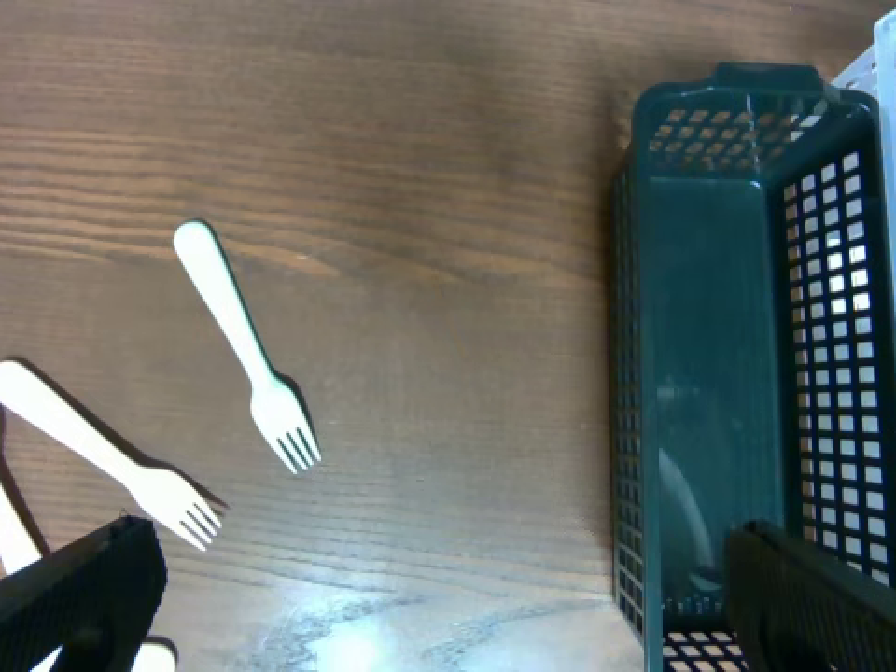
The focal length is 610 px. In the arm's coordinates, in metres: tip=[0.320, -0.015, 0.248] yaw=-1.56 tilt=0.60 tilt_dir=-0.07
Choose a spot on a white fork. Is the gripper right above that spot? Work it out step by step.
White fork: pixel (275, 407)
Going straight down, the gripper lands at: (408, 459)
Error right in the image: about -0.076 m
Error up in the image: about 0.028 m
Image right, in the arm's axes = (cos(yaw), sin(yaw)) = (cos(-1.56), sin(-1.56)) = (0.011, -1.000)
Image up, in the arm's axes = (-sin(yaw), cos(yaw)) = (1.000, 0.011)
Move = error right * image right + error up * image up = -0.076 * (0.011, -1.000) + 0.028 * (1.000, 0.011) = (0.027, 0.076) m
Target = tip + move = (0.320, -0.015) + (0.027, 0.076) = (0.347, 0.061) m
Distance to move = sqrt(0.027^2 + 0.076^2) = 0.081 m
Lined up (within 0.02 m)? 0.081 >= 0.02, so no
